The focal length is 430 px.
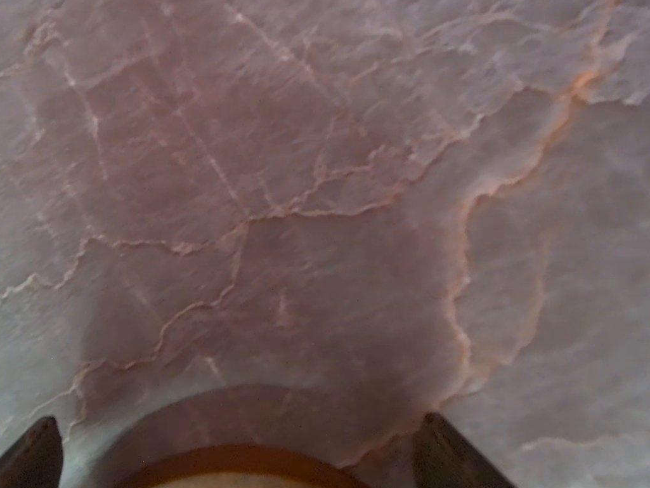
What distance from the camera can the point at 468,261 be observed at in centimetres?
11.0

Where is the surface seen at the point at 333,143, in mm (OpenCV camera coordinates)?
(1, -23, 104)

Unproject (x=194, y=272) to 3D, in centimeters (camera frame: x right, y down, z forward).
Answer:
(-3.2, 0.6, 10.0)

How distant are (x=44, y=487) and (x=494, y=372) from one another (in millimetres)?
101

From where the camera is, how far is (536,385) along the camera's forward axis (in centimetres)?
11.3

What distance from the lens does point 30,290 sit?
3.73 inches

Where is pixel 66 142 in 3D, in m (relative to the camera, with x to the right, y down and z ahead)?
(-0.064, -0.024, 0.094)

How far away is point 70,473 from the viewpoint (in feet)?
0.322

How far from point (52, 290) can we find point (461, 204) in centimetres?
10.1

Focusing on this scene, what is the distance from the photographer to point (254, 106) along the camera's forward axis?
101mm

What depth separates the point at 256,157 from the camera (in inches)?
3.99

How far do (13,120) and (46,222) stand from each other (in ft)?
0.086

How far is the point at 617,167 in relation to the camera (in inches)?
4.47

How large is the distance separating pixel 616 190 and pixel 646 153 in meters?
0.010

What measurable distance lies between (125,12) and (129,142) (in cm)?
3.1

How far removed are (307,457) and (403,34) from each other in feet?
0.316

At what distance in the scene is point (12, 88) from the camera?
9.2 centimetres

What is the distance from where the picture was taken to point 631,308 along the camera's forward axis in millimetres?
115
